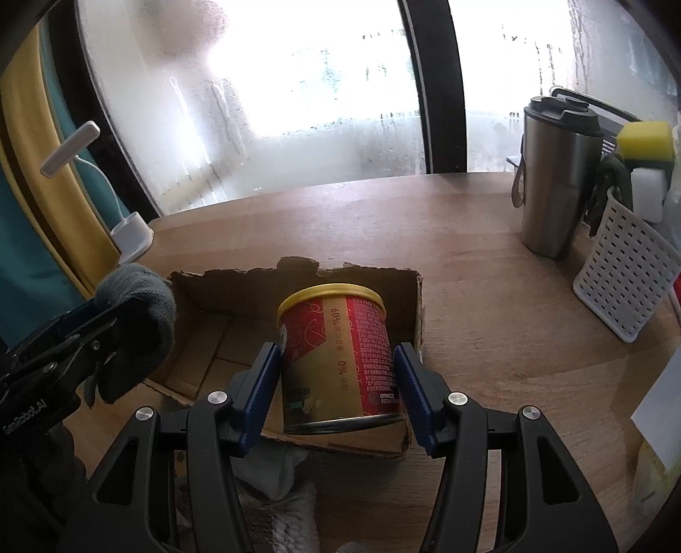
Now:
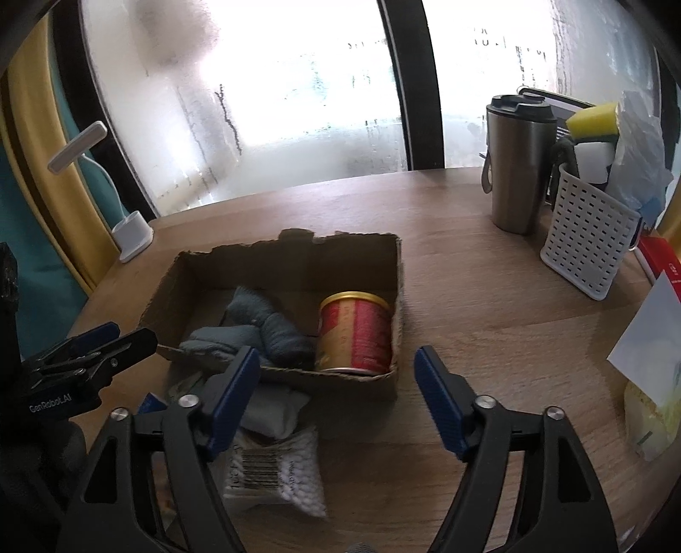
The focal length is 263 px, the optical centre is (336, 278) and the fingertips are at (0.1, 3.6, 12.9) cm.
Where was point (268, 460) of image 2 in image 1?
[264, 519]
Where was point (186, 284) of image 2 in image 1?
[180, 306]
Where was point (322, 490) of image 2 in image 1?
[318, 548]
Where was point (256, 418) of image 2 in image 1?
[251, 477]
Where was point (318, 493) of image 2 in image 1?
[314, 551]
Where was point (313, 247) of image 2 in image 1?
[317, 279]
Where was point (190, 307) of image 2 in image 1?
[186, 332]
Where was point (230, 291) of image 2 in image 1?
[228, 317]
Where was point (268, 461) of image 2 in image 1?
[264, 520]
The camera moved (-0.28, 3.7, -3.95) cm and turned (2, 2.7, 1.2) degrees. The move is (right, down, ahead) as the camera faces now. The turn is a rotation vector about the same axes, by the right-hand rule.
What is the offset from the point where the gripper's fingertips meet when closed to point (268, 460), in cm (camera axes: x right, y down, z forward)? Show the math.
In image 1: (264, 519)
Lens distortion: too large to triangulate
Estimated depth: about 14.3 cm
Right of the camera: about -4.6 cm
Down from the camera: about 12.4 cm
Offset = (right, down, depth) - fingertips = (-4.6, 12.4, 14.3) - (0.1, 3.6, 12.9) = (-4.7, 8.8, 1.4) cm
Is that point where the fingertips would close? no
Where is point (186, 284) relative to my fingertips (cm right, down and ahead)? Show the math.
In image 1: (180, 306)
Lens distortion: too large to triangulate
Estimated depth: about 29.3 cm
Right of the camera: about -18.9 cm
Down from the camera: about 0.7 cm
Offset = (right, down, depth) - fingertips = (-18.9, 0.7, 29.3) - (0.1, 3.6, 12.9) = (-19.0, -2.9, 16.4) cm
Is that point where the fingertips would close? no
